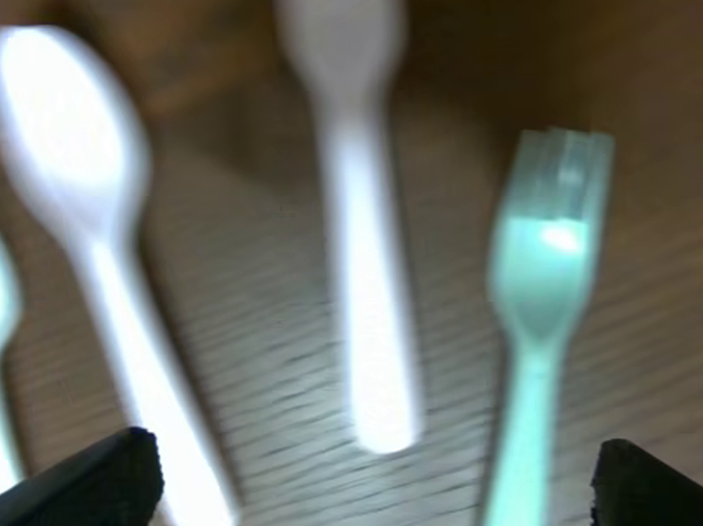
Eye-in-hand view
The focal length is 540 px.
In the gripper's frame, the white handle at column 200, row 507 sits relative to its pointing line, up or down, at 7.4 centimetres down.
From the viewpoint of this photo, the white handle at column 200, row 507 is 18.1 centimetres away.
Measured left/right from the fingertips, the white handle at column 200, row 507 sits 5.9 centimetres left.
